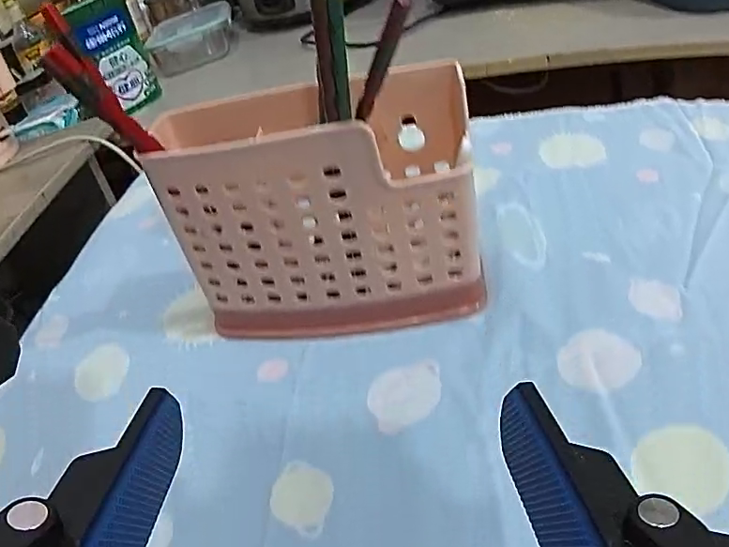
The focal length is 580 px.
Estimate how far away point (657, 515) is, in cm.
6.9
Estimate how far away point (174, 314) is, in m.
0.422
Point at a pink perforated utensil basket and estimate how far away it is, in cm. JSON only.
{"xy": [309, 228], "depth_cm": 32.8}
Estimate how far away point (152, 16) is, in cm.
108.9
